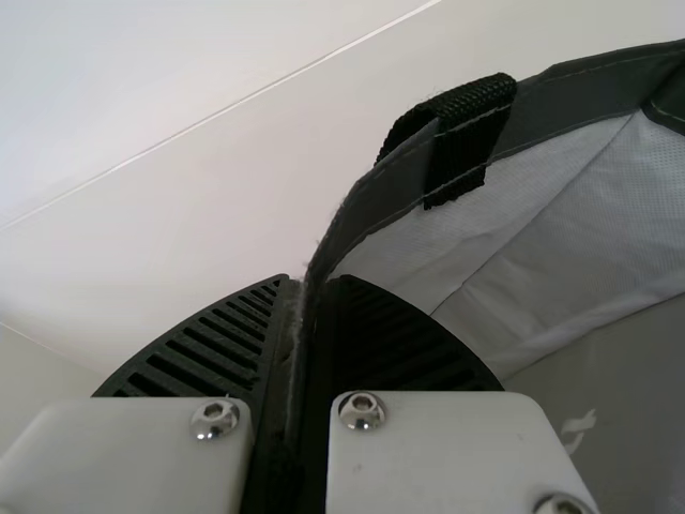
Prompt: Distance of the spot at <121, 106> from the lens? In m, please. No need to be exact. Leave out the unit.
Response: 0.37

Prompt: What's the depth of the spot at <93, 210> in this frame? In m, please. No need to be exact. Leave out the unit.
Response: 0.44

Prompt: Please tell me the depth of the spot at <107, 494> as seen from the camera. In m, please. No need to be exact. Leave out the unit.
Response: 0.06

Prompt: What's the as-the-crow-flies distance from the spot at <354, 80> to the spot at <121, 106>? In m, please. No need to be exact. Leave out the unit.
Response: 0.21

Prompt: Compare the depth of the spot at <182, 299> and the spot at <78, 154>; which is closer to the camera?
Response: spot at <78, 154>

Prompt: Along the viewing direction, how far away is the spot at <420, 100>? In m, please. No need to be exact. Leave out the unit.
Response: 0.36

